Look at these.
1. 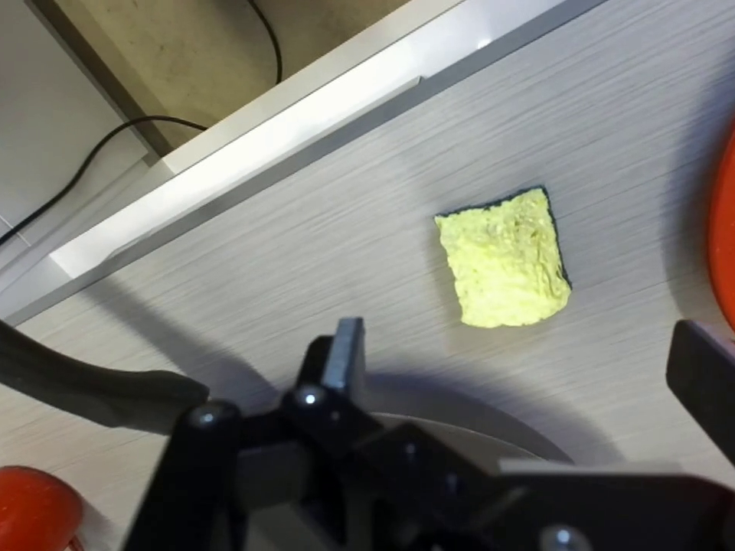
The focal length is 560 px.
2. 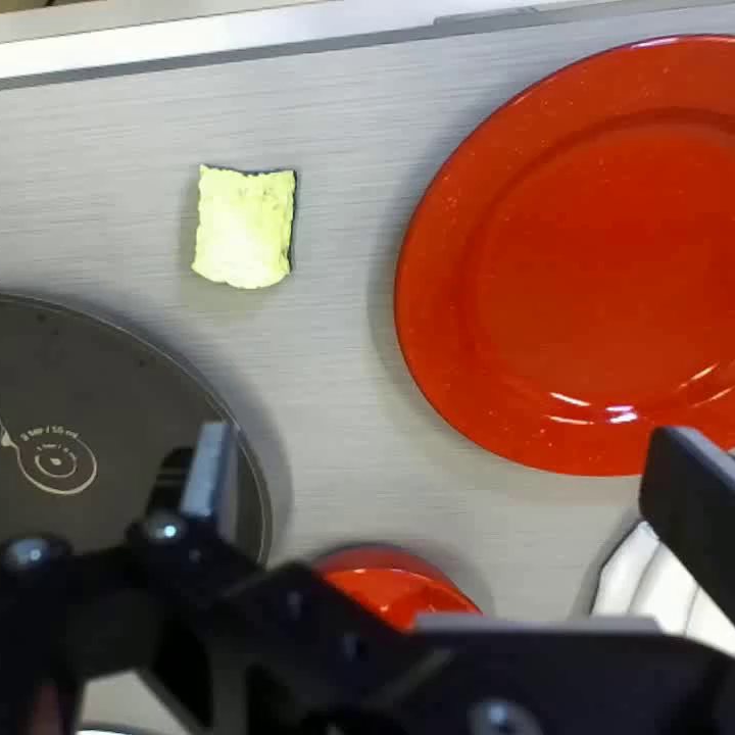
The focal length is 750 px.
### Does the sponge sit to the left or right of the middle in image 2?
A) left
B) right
A)

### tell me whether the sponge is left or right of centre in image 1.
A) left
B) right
B)

